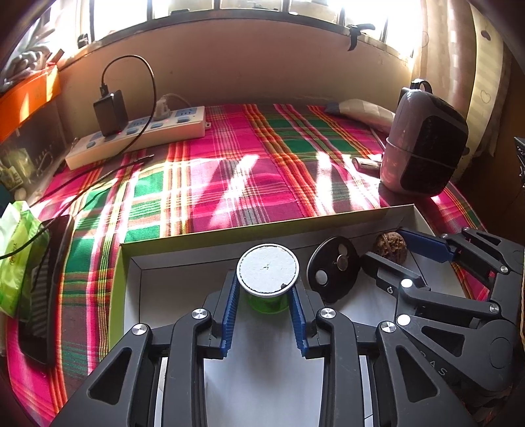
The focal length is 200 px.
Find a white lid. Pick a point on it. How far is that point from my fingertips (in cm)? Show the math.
Where the fingertips would meet: at (262, 275), depth ≈ 13.1 cm
White lid: at (268, 267), depth ≈ 10.8 cm
Forward = object depth - fingertip depth = 10.8 - 13.1 = -2.3 cm
Right of the fingertips ≈ 0.4 cm
Down from the fingertips ≈ -1.1 cm
Straight-line distance = √(forward² + right² + down²) = √((-2.3)² + 0.4² + (-1.1)²) = 2.6 cm
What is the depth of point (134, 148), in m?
0.237
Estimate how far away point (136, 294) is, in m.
0.114
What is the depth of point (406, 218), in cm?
15.9
